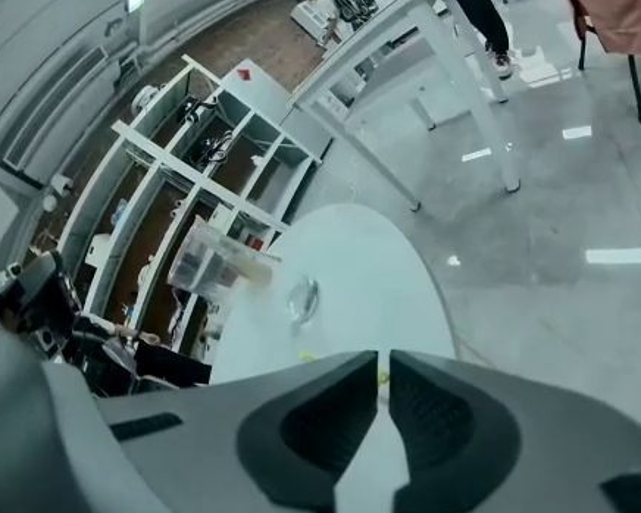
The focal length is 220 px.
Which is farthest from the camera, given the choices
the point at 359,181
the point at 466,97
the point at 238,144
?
the point at 238,144

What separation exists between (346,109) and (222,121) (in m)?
1.71

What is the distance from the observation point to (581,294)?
0.34m

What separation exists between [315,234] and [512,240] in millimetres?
711

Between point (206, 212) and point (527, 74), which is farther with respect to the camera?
point (206, 212)

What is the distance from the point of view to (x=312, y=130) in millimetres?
2546

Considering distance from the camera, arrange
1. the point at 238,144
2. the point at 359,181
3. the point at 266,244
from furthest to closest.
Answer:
the point at 238,144 → the point at 266,244 → the point at 359,181

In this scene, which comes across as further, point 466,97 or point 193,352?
point 193,352

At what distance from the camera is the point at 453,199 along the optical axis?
857 mm

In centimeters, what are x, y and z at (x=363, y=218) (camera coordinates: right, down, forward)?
(4.4, -4.0, 22.6)

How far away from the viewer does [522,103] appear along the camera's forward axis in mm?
675

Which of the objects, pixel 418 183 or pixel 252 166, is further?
pixel 252 166

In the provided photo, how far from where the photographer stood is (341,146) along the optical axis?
2.37 meters

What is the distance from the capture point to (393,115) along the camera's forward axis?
1741 mm

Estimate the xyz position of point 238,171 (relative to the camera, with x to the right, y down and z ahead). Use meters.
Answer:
(-1.036, -1.022, 2.655)

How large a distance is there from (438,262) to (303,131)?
2.38 meters

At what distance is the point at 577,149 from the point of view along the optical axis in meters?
0.42

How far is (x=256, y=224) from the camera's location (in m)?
2.75

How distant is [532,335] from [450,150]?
39.69 inches

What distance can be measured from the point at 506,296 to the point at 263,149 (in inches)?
119.27

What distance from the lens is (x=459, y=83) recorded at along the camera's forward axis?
15.44 inches

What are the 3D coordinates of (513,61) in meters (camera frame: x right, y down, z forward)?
(1.224, -1.354, 0.792)

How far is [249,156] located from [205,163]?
0.76 metres
